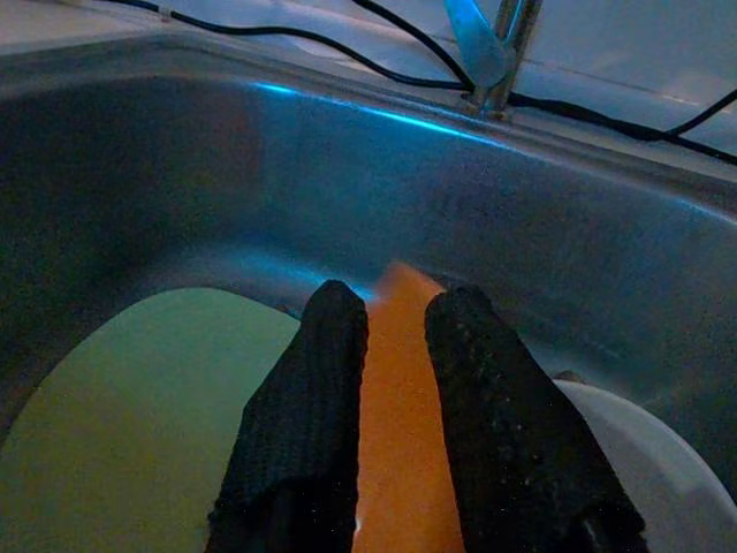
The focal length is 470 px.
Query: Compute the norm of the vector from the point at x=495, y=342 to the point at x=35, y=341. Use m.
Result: 0.307m
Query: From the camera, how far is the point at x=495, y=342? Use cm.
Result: 7.6cm
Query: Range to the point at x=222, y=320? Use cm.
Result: 34.8cm
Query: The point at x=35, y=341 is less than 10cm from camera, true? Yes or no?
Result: No
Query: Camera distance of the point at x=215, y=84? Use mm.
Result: 334mm
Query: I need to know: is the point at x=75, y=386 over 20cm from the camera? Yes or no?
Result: Yes
